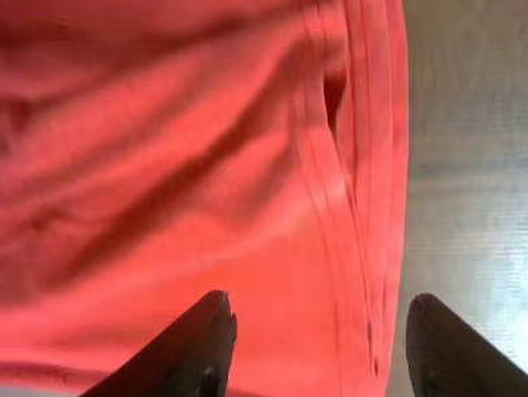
Hand cam up/down from the tool axis for the salmon-pink garment seen at (153, 100): up
lateral gap from the jaws to the salmon-pink garment seen at (153, 100) (cm; count right as positive): -7.0
viewer distance to the salmon-pink garment seen at (153, 100) (cm): 18.0
